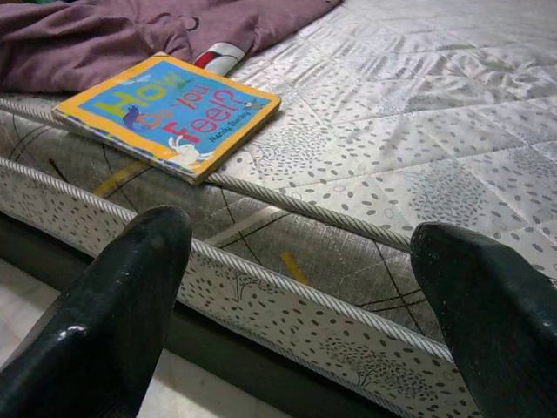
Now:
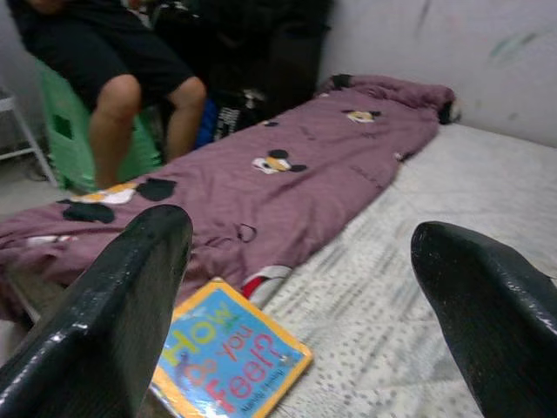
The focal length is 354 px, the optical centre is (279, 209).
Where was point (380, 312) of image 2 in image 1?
[346, 77]
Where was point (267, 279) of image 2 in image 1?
[219, 55]
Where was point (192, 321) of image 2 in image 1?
[137, 85]
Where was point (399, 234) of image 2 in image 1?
[356, 33]
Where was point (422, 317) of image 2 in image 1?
[389, 77]
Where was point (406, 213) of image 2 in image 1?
[359, 21]
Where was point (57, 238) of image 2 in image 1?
out of view
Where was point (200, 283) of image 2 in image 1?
[141, 58]
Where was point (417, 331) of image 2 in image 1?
[386, 85]
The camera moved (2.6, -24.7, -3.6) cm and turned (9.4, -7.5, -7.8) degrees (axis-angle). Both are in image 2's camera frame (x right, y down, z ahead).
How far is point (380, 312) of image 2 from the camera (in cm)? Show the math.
In image 1: (346, 77)
Lens distortion: small
Corrected for the turn = (346, 77) rotated by (-9.4, 7.5, 7.8) degrees = (405, 149)
Shift in y = 149 - 312 = -163 px
Pixels from centre = 149 - 209 = -60 px
Depth = (focal length · move down - pixels from centre · move ahead) / shift = (354 · (-24.7) - (-60) · (-3.6)) / (-163) = (-8743.8 - 216) / (-163) = -8959.8 / (-163) = 55.0 cm
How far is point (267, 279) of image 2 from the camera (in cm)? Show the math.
In image 1: (219, 55)
Lens distortion: small
Corrected for the turn = (219, 55) rotated by (-9.4, 7.5, 7.8) degrees = (284, 118)
Shift in y = 118 - 279 = -161 px
Pixels from centre = 118 - 209 = -91 px
Depth = (focal length · move down - pixels from centre · move ahead) / shift = (354 · (-24.7) - (-91) · (-3.6)) / (-161) = (-8743.8 - 327.6) / (-161) = -9071.4 / (-161) = 56.3 cm
